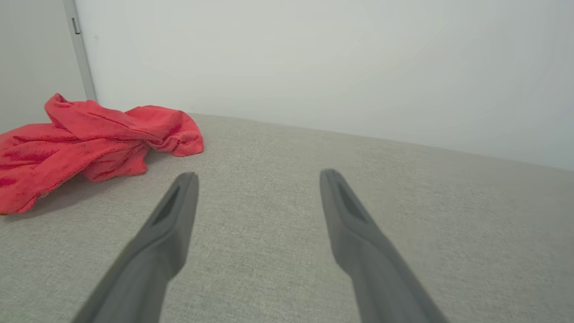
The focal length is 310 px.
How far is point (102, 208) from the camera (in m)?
0.301
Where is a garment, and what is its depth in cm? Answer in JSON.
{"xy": [80, 145], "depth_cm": 29.8}
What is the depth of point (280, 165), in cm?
37.7
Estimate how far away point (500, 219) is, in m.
0.307
